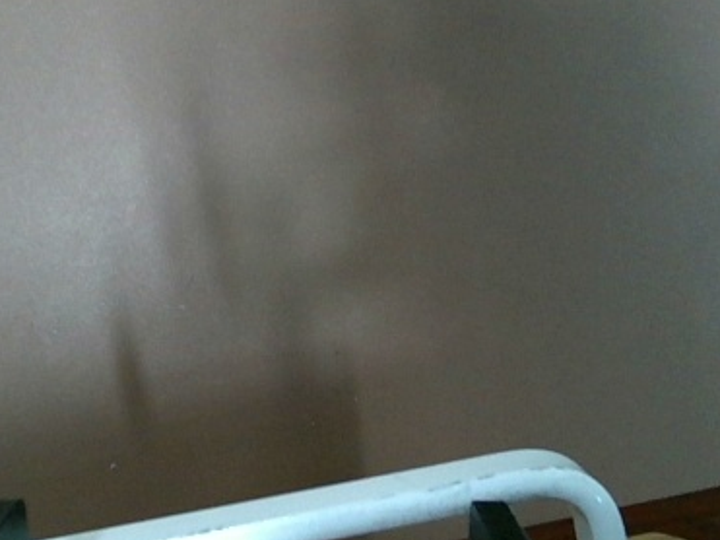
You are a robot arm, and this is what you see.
Depth to the surface at (160,307), please.
(A) 13.7 centimeters
(B) 28.9 centimeters
Answer:
(B)
Find the depth of the surface at (228,90).
(A) 113.6 centimeters
(B) 27.7 centimeters
(C) 56.1 centimeters
Answer:
(B)
I need to know which is nearer the camera, the surface at (427,490) or the surface at (687,265).
(A) the surface at (687,265)
(B) the surface at (427,490)
Answer:
(B)
How much distance lies between the surface at (228,90) and the surface at (371,37), point to point?
(A) 2.9 centimeters
(B) 5.7 centimeters
Answer:
(B)
Estimate how far from the lens the surface at (371,37) is.
(A) 17.8 centimeters
(B) 28.0 centimeters
Answer:
(B)
